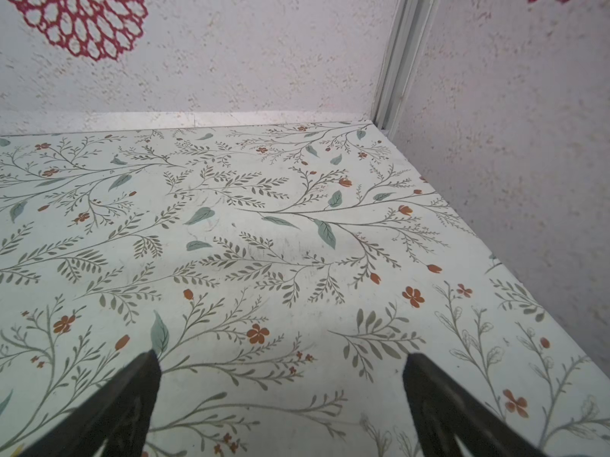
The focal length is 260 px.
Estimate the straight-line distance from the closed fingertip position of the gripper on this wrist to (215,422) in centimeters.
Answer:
8.7

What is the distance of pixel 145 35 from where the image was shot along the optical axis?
0.341 meters

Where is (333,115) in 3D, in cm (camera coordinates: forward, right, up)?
(47.8, 5.0, 19.7)

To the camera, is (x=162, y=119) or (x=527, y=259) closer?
(x=527, y=259)

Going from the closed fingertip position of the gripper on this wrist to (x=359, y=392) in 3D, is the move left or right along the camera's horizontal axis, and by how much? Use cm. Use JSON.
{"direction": "right", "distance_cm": 4.2}

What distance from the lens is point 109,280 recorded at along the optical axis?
0.197 meters

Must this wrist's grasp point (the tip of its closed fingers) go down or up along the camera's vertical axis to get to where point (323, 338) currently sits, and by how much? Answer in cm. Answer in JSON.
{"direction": "down", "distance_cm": 2.5}

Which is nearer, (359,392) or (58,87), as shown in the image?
(359,392)

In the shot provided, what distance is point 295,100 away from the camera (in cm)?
45.1

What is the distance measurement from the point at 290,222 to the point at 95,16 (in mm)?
378

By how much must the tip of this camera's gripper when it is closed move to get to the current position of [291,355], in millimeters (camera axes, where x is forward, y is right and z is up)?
(81, 0, -32)

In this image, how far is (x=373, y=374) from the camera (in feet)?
0.571

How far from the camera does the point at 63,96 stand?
14.19 inches

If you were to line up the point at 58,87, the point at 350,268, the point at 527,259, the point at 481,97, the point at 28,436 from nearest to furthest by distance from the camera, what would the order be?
the point at 28,436, the point at 350,268, the point at 527,259, the point at 481,97, the point at 58,87

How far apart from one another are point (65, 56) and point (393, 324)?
525 millimetres

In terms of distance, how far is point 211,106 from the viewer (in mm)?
424

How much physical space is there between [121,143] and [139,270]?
0.232 m

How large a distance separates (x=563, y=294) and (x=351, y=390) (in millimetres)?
237

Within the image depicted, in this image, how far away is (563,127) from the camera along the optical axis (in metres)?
0.245

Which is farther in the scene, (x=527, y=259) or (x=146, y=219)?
(x=527, y=259)

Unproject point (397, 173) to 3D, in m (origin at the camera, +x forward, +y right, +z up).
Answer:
(0.342, 0.118, 0.067)

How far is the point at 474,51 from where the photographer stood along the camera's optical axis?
1.028ft

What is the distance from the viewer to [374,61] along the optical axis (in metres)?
0.438

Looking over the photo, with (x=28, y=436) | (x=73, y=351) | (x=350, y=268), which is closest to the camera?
(x=28, y=436)

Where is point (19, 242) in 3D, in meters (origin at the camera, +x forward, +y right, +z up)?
(0.212, -0.262, -0.012)

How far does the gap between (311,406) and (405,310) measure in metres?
0.099

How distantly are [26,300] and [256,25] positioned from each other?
0.407 metres
